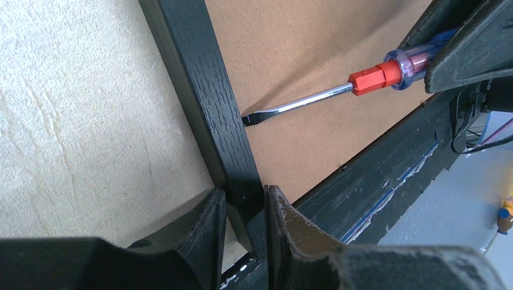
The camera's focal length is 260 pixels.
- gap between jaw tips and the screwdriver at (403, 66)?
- Something like 10.3 cm.
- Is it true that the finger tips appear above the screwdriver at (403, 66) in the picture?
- No.
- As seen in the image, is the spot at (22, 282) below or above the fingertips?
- In the image, the spot at (22, 282) is below the fingertips.
